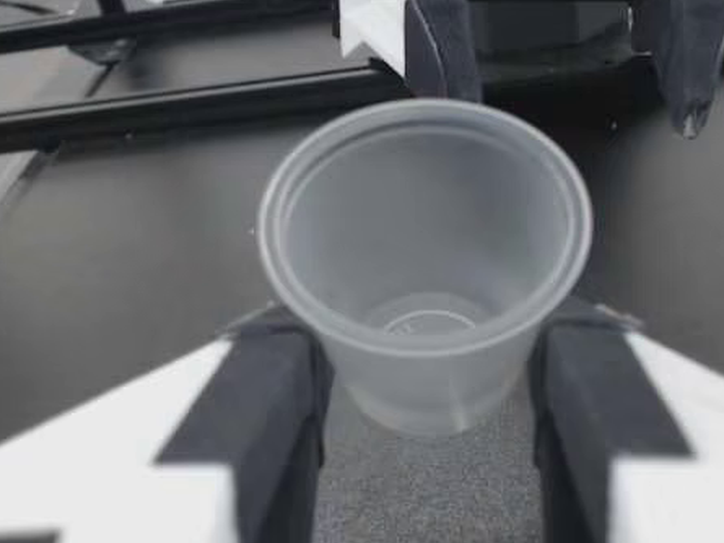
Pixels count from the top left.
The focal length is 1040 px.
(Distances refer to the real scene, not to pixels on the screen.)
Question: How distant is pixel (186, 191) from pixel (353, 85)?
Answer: 11.7 cm

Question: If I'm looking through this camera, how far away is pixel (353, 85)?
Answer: 60.9 cm

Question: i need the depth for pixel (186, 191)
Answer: 57.2 cm

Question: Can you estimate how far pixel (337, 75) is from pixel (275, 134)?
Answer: 5.0 cm

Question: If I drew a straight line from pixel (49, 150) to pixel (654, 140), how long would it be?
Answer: 38.0 cm

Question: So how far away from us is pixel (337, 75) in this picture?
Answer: 61.3 cm

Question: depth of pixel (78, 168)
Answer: 62.2 cm

